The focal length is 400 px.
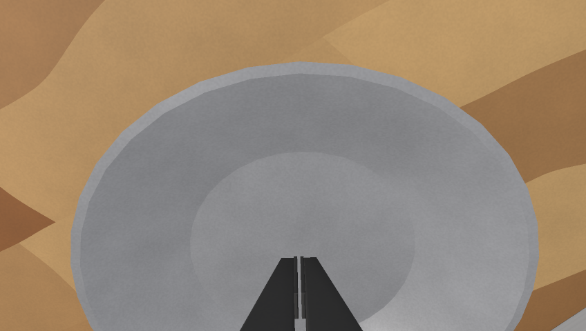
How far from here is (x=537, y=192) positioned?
0.143 m

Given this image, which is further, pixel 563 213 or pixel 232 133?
pixel 563 213

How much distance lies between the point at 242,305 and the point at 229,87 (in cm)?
9.6

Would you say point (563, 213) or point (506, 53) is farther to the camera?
point (563, 213)

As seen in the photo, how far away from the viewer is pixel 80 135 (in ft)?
0.441

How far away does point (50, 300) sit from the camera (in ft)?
0.542

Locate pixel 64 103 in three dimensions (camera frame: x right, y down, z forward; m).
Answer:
(-0.075, -0.020, 0.130)

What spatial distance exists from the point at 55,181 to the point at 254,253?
0.076m

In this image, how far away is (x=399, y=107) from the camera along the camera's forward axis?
10.9 centimetres

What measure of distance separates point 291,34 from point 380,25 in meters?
0.027

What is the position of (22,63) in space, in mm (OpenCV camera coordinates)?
(-85, -32, 124)

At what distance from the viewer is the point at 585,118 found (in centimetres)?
13.1

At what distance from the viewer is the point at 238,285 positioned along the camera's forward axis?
0.156m

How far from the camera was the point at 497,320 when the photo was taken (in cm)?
13.9

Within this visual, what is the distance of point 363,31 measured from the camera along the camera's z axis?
120mm

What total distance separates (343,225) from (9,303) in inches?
5.62
